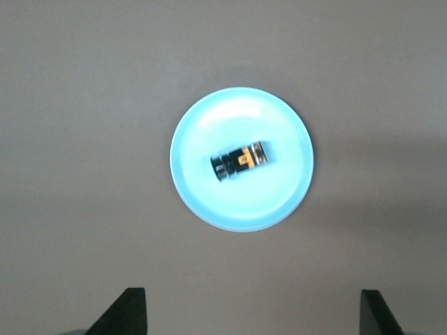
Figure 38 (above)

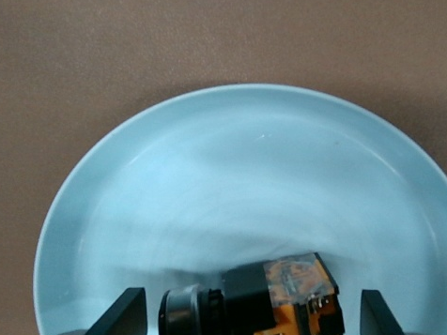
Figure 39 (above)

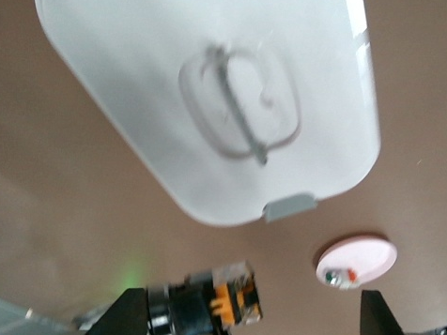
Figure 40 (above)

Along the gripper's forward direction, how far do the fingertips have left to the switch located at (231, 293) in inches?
2.7 inches
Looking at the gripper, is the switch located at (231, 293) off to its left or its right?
left
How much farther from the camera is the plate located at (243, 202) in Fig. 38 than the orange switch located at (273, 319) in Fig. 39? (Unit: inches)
14.0 inches
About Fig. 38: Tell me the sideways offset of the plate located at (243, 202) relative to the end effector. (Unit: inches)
left by 1.4 inches
